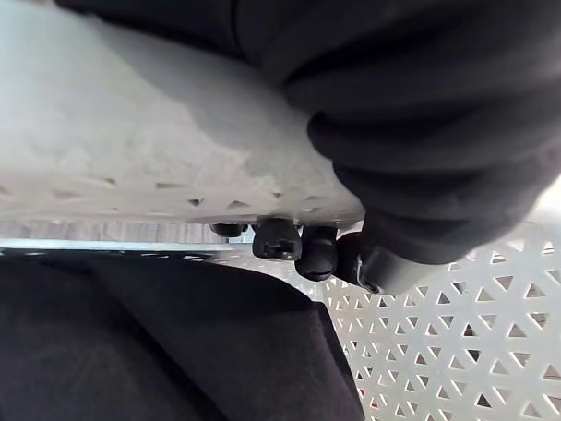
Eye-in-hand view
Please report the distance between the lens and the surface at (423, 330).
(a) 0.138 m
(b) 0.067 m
(a) 0.138 m
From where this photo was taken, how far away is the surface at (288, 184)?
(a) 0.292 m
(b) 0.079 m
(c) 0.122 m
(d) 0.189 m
(b) 0.079 m
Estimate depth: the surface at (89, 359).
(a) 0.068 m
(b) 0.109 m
(a) 0.068 m
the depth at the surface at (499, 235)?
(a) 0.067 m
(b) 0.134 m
(a) 0.067 m
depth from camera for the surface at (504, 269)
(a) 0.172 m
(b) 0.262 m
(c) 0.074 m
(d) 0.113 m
(d) 0.113 m
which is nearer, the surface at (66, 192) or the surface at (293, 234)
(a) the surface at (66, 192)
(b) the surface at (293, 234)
(a) the surface at (66, 192)
